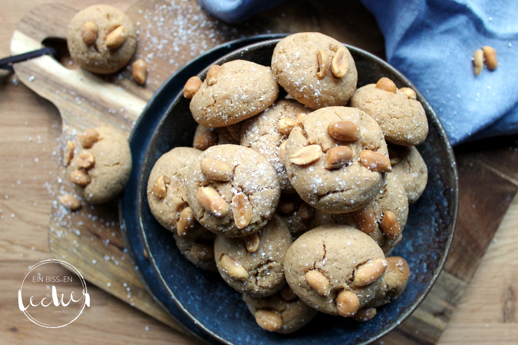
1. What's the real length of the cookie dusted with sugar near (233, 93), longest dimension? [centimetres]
The span of the cookie dusted with sugar near (233, 93) along its longest direction is 4.7 cm.
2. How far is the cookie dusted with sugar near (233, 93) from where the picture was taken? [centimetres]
The distance from the camera to the cookie dusted with sugar near (233, 93) is 24.5 cm.
